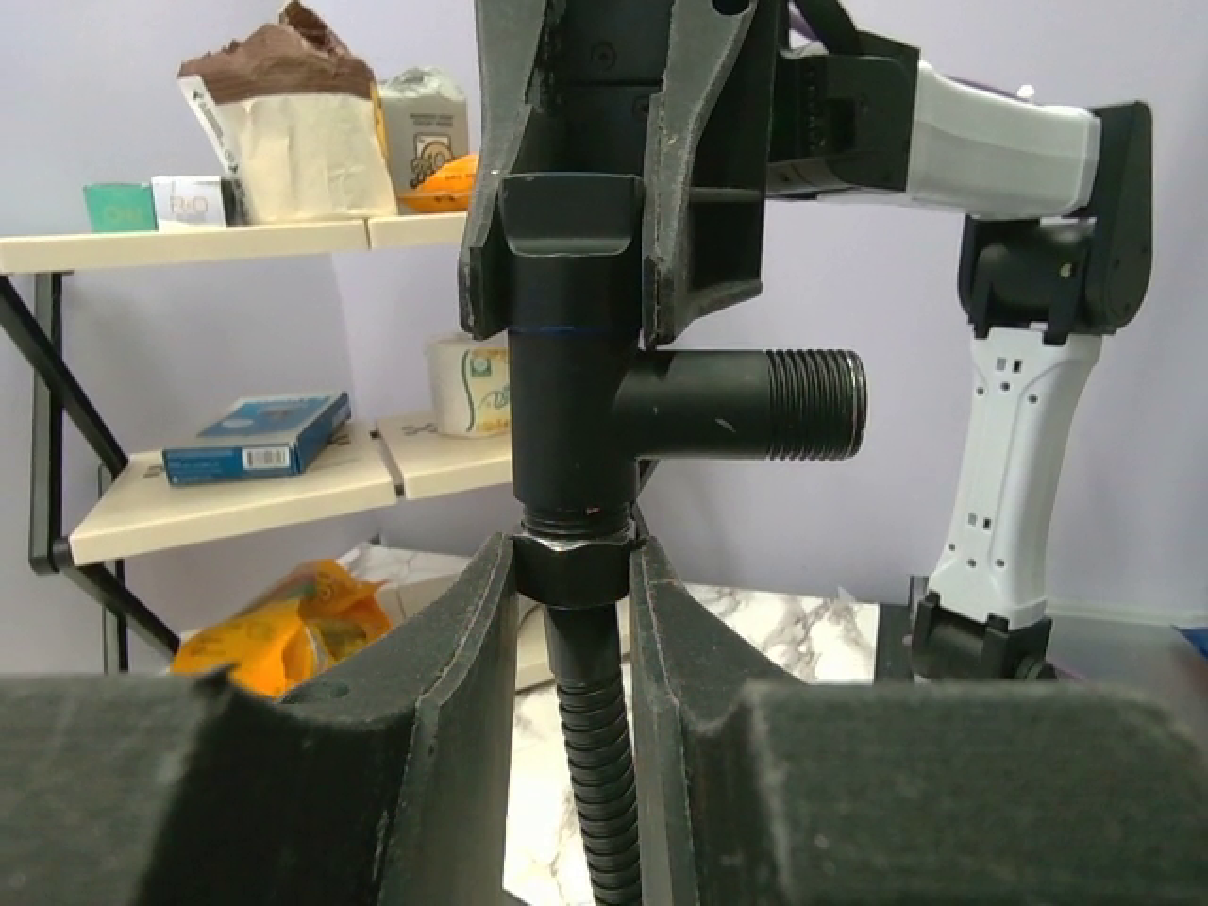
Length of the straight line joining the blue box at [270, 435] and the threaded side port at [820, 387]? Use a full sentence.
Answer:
In the real scene, the blue box at [270, 435] and the threaded side port at [820, 387] are separated by 630 mm, point to point.
